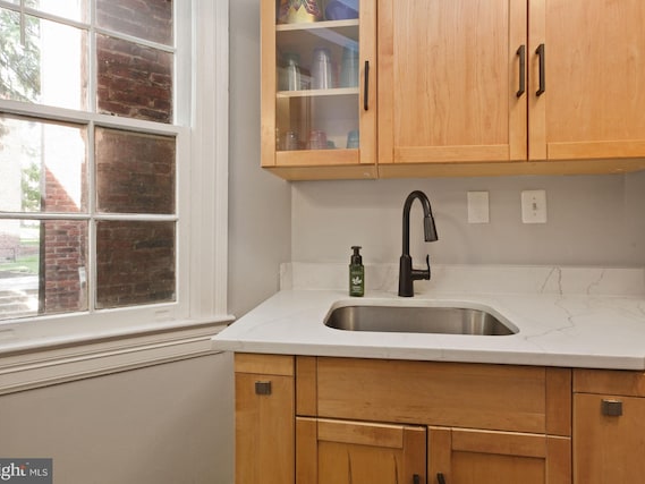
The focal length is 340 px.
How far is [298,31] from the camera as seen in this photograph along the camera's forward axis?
1.18 metres

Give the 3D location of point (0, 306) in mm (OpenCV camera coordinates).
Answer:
(-932, 188, 1033)

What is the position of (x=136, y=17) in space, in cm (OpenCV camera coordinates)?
(-64, -78, 122)

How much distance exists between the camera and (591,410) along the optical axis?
0.68 metres

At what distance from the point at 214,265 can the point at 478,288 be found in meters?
1.04

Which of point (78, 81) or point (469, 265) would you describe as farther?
point (469, 265)

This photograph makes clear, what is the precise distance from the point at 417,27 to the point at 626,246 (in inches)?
45.0

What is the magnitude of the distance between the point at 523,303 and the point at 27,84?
173 cm

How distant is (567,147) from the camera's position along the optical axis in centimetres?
100

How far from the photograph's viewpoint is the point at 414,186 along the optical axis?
1.42 metres

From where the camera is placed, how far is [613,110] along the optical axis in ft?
3.19

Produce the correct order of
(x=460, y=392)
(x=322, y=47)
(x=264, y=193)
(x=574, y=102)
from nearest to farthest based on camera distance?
(x=460, y=392) < (x=574, y=102) < (x=322, y=47) < (x=264, y=193)

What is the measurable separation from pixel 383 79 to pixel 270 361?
90cm

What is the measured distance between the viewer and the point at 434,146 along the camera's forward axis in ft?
3.50

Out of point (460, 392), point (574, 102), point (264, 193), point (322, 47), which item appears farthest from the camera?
point (264, 193)

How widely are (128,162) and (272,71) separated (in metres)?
0.59

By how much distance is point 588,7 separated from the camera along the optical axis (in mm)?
976

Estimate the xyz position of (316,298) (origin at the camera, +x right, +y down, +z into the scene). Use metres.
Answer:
(-0.02, 0.21, 1.29)

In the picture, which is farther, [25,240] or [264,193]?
[264,193]

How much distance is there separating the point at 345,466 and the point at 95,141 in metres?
1.22

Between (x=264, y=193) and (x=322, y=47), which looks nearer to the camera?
(x=322, y=47)

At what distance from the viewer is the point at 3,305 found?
3.40 feet

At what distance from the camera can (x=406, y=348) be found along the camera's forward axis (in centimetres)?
74
